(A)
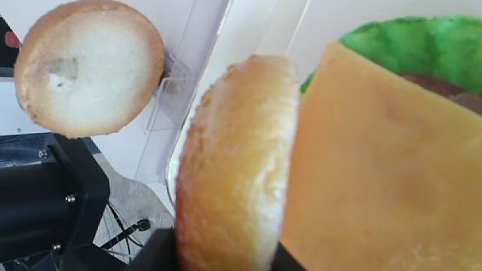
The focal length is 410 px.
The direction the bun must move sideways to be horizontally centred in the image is right.
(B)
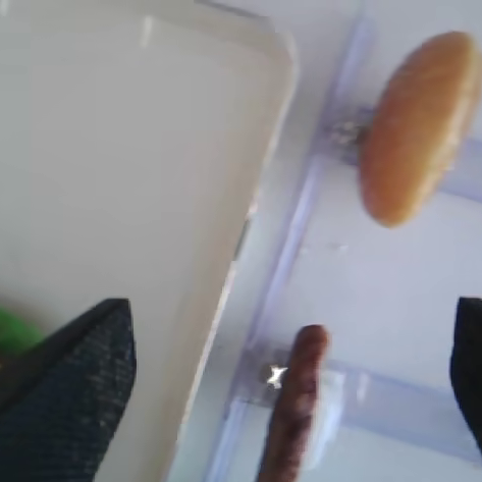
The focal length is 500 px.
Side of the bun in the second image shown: right.
